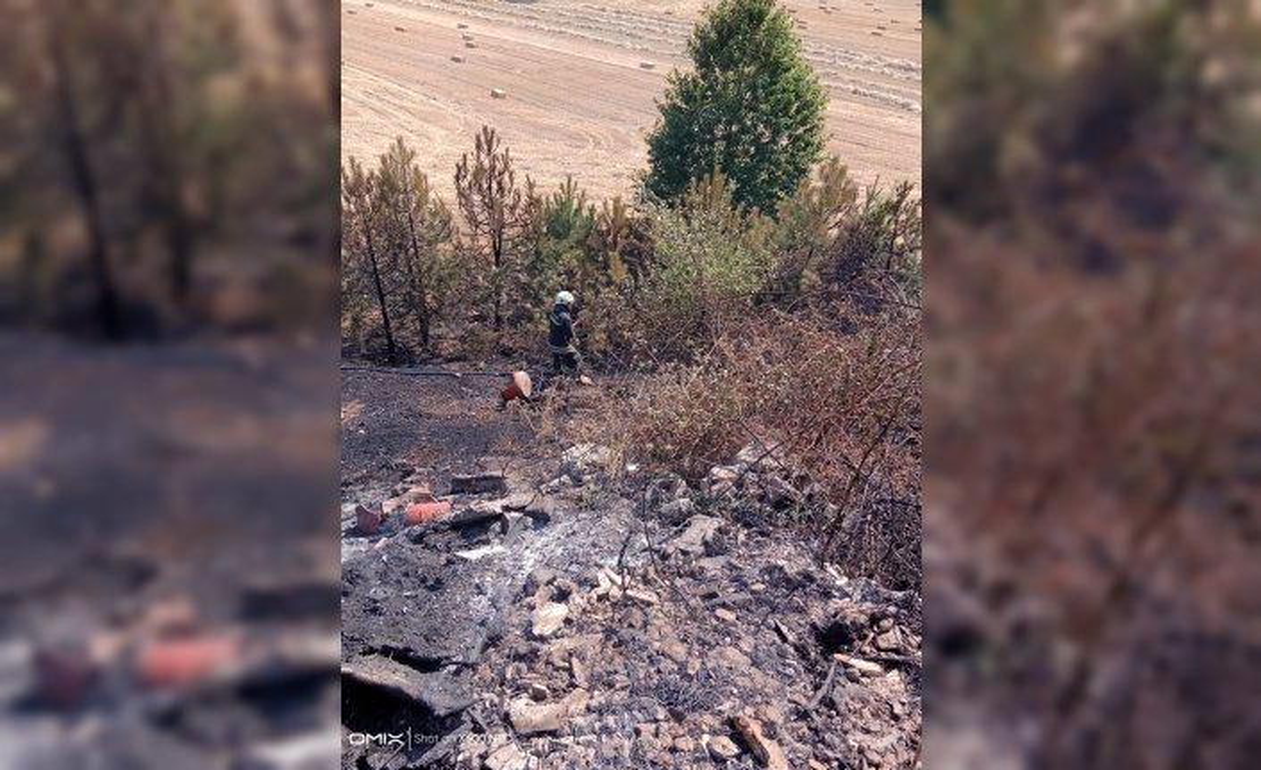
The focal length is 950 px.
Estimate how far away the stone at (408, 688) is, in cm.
245.7
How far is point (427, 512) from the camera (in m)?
3.81
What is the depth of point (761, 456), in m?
3.74
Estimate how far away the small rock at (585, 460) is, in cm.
425.0
